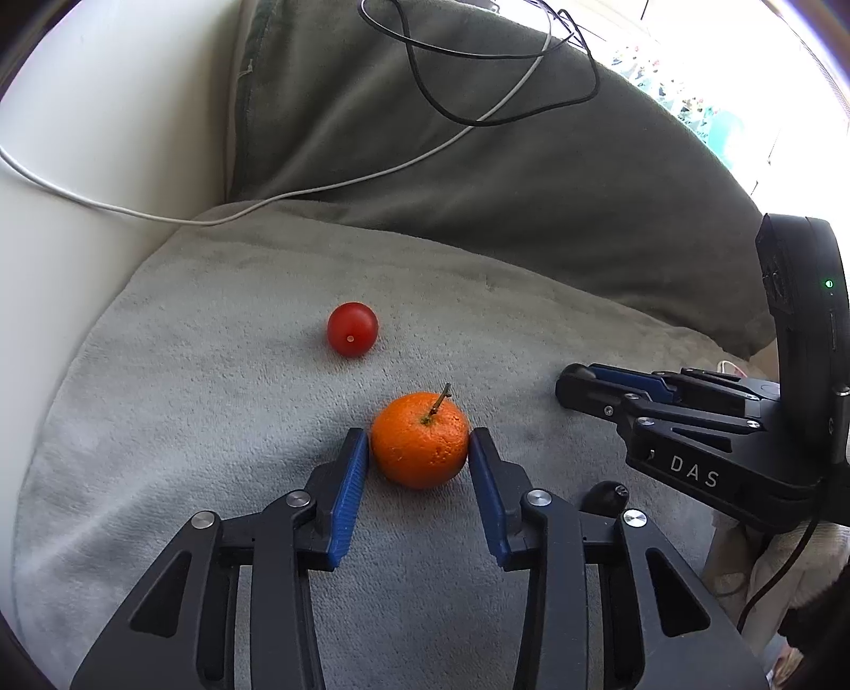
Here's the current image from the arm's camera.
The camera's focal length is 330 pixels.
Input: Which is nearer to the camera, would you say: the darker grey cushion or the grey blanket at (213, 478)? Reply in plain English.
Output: The grey blanket is closer.
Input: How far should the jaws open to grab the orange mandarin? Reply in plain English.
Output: I'd say 3.7 cm.
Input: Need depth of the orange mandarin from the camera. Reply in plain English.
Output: 10.6 cm.
